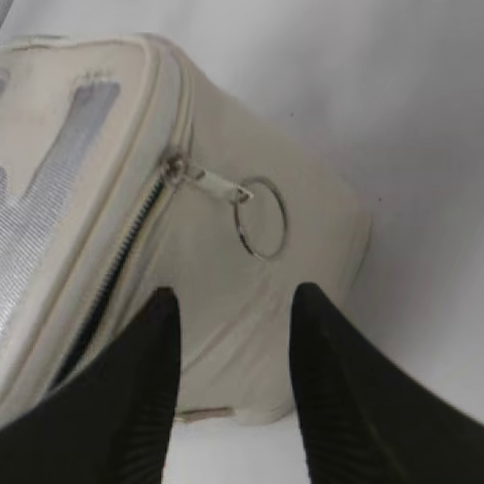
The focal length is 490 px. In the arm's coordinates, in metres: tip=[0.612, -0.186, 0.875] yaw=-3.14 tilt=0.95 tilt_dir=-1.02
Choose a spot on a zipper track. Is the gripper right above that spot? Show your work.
Zipper track: pixel (104, 292)
Spot straight below the gripper: (396, 357)
Gap right in the image ≈ -0.043 m
Gap up in the image ≈ 0.014 m
Image right, in the arm's axes = (cos(yaw), sin(yaw)) = (cos(-3.14), sin(-3.14)) = (-1.000, -0.002)
Image up, in the arm's axes = (-sin(yaw), cos(yaw)) = (0.002, -1.000)
Move = gap right · image right + gap up · image up = -0.043 · (-1.000, -0.002) + 0.014 · (0.002, -1.000) = (0.043, -0.014) m
New position = tip + move = (0.612, -0.186) + (0.043, -0.014) = (0.655, -0.200) m
Distance to move = √(0.043² + (-0.014)²) = 0.045 m
Lined up (within 0.02 m)? 0.045 ≥ 0.02, so no
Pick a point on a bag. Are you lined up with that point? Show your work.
Bag: pixel (98, 207)
Spot straight below the gripper: (396, 357)
Gap right in the image ≈ -0.038 m
Gap up in the image ≈ 0.037 m
Image right, in the arm's axes = (cos(yaw), sin(yaw)) = (cos(-3.14), sin(-3.14)) = (-1.000, -0.002)
Image up, in the arm's axes = (-sin(yaw), cos(yaw)) = (0.002, -1.000)
Move = gap right · image right + gap up · image up = -0.038 · (-1.000, -0.002) + 0.037 · (0.002, -1.000) = (0.038, -0.037) m
New position = tip + move = (0.612, -0.186) + (0.038, -0.037) = (0.650, -0.223) m
Distance to move = √(0.038² + (-0.037)²) = 0.053 m
Lined up (within 0.02 m)? 0.053 ≥ 0.02, so no
